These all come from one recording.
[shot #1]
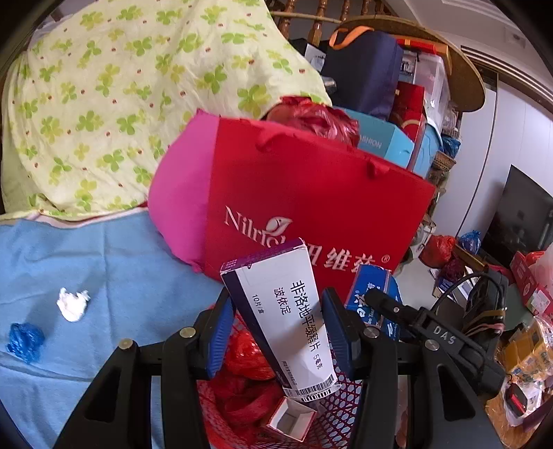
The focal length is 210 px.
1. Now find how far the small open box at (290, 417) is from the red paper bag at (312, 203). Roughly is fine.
roughly 11 inches
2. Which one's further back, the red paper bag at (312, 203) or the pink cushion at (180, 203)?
the pink cushion
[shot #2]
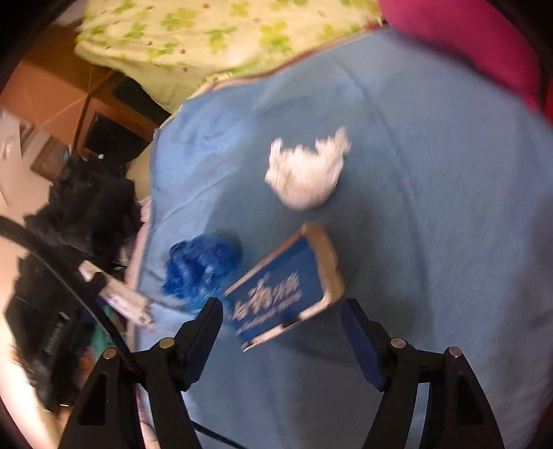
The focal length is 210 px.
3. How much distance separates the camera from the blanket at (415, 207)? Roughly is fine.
roughly 5 inches
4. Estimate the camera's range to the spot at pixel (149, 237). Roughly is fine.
roughly 17 inches
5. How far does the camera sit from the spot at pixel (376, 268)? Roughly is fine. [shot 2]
roughly 5 inches
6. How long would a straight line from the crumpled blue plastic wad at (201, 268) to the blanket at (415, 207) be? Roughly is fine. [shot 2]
roughly 8 inches
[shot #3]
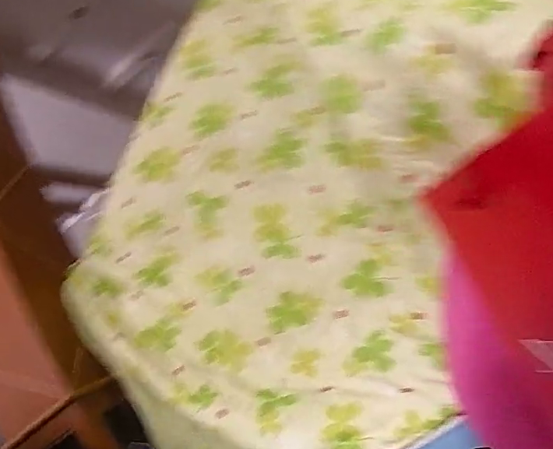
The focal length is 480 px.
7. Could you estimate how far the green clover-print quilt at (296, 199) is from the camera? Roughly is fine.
roughly 45 inches
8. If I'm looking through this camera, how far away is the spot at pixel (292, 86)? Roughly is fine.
roughly 46 inches
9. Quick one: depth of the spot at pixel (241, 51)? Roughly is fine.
roughly 49 inches
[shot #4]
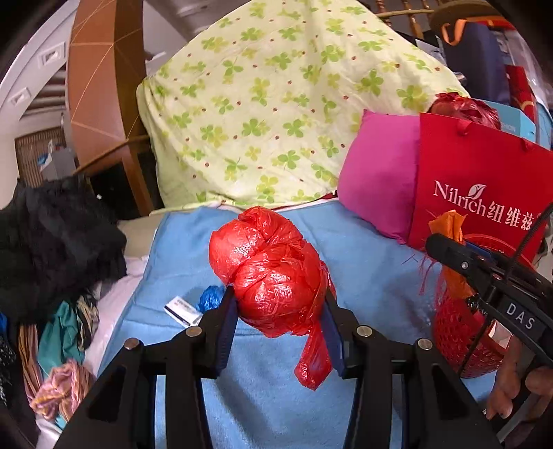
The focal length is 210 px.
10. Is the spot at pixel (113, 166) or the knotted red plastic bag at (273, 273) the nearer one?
the knotted red plastic bag at (273, 273)
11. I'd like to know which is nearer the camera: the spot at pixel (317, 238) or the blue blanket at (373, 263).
the blue blanket at (373, 263)
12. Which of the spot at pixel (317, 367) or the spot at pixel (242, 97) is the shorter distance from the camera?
the spot at pixel (317, 367)
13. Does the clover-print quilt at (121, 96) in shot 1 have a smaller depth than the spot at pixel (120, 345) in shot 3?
yes
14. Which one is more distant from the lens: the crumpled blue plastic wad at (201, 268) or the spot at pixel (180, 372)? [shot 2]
the crumpled blue plastic wad at (201, 268)
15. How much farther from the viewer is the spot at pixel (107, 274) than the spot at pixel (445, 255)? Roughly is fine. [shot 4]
roughly 16 inches
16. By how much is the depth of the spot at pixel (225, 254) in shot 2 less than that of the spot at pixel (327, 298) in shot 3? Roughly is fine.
35 inches
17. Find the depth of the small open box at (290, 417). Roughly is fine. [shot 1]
roughly 7 inches
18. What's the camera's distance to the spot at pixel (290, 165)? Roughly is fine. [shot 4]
roughly 36 inches
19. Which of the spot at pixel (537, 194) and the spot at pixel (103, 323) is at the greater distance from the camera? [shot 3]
the spot at pixel (103, 323)
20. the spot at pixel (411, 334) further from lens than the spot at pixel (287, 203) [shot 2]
no
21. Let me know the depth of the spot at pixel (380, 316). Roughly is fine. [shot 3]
roughly 40 inches
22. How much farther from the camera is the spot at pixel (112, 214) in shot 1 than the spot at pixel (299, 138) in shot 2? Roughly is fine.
14 inches
